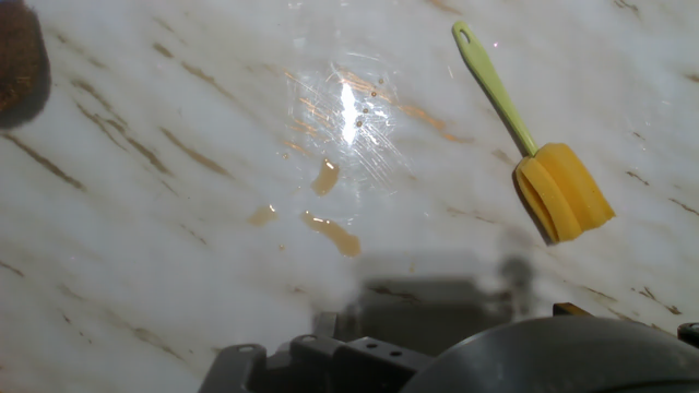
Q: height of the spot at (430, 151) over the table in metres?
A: 0.000 metres
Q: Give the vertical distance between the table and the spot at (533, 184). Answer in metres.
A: 0.032 metres
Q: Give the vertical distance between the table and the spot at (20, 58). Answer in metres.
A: 0.024 metres
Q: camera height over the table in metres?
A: 0.427 metres
